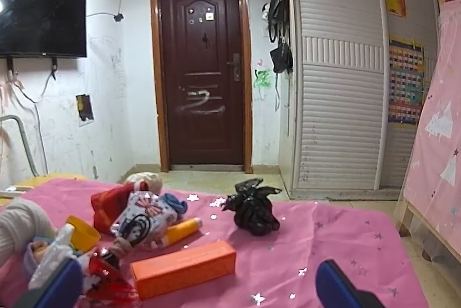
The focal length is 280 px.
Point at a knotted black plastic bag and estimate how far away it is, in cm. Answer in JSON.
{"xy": [250, 206], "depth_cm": 30.7}
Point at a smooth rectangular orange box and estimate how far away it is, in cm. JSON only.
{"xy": [187, 268], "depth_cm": 22.5}
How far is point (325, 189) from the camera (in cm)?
205.3
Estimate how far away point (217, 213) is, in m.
0.36
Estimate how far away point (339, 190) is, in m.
2.03
